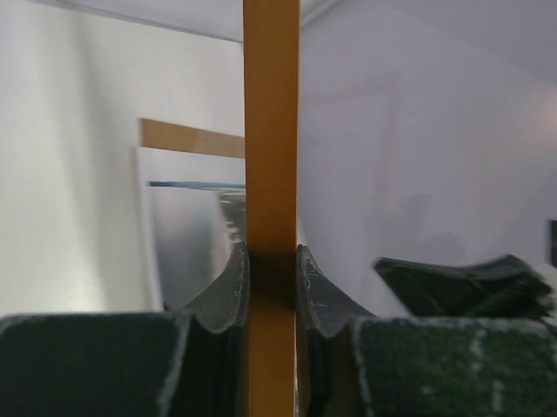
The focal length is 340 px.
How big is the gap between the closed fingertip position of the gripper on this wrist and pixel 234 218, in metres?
0.511

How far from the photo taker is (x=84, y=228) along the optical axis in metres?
0.462

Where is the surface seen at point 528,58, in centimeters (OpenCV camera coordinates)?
(37.8, -23.3, 51.4)

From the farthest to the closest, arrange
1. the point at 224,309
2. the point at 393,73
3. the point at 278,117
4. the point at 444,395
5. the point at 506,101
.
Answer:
the point at 393,73, the point at 506,101, the point at 278,117, the point at 224,309, the point at 444,395

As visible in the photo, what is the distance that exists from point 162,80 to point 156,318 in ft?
2.086

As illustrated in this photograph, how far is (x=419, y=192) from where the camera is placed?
663 mm

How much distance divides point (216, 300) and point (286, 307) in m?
0.053

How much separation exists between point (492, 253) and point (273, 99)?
622 mm

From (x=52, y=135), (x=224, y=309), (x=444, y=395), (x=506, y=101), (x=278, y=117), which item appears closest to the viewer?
(x=444, y=395)

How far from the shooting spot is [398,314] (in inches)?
29.15

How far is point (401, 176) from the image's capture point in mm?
678

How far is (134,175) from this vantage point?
1.722 ft

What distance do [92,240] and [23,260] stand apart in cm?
8.1

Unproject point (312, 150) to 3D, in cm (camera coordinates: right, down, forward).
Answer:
(7.3, -14.2, 79.7)

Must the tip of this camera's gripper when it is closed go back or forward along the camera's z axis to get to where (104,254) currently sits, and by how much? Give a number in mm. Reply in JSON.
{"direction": "forward", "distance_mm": 325}

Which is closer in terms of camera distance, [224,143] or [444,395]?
[444,395]

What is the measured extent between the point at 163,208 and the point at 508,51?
1.978 ft

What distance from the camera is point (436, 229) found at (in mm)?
654

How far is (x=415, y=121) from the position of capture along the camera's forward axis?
64.1 centimetres

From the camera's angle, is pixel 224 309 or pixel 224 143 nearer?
pixel 224 309

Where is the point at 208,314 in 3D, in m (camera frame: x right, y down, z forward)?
(-0.016, 0.023, 0.076)

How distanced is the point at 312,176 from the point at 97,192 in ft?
1.559

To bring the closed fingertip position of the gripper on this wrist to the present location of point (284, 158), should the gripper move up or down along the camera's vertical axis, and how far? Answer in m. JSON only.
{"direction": "up", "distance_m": 0.037}

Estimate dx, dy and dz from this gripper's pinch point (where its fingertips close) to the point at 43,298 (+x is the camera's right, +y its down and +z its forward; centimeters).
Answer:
(-29.2, 9.0, 26.5)

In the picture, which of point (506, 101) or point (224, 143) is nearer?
point (506, 101)

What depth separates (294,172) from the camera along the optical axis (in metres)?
0.124

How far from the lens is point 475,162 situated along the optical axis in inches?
23.15
